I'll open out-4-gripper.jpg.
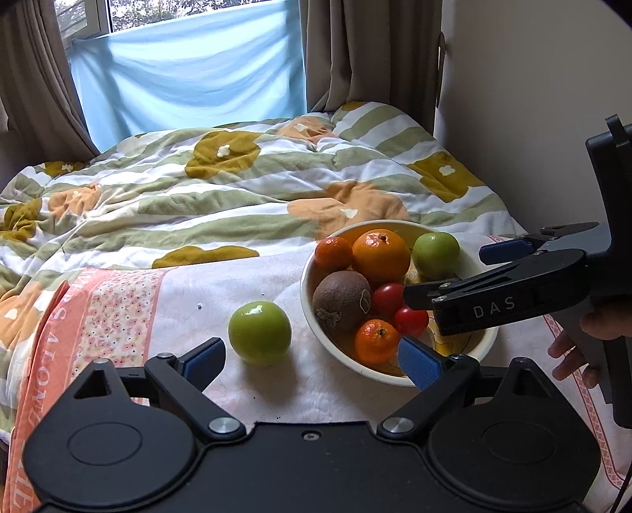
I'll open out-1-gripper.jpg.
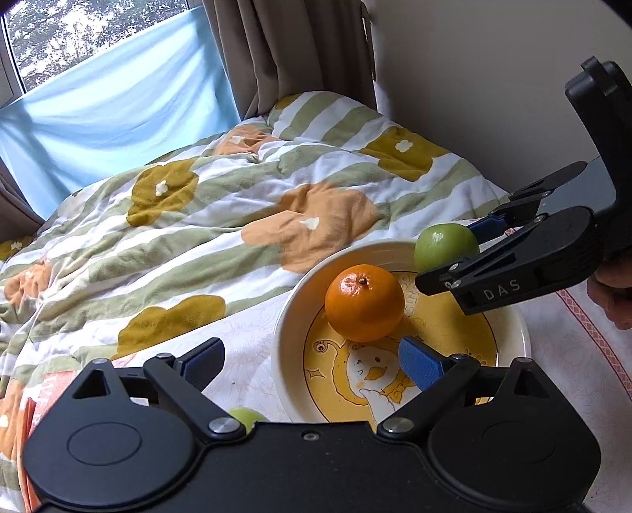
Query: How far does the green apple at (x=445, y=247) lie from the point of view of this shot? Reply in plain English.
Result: Around 20.1 centimetres.
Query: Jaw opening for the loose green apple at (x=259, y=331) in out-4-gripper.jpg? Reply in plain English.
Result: 5.4 centimetres
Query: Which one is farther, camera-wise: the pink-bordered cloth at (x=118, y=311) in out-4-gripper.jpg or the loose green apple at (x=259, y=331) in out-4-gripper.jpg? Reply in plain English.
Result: My answer is the pink-bordered cloth.
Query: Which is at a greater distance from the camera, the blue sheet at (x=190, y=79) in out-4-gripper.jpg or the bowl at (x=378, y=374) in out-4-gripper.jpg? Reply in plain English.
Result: The blue sheet is further.
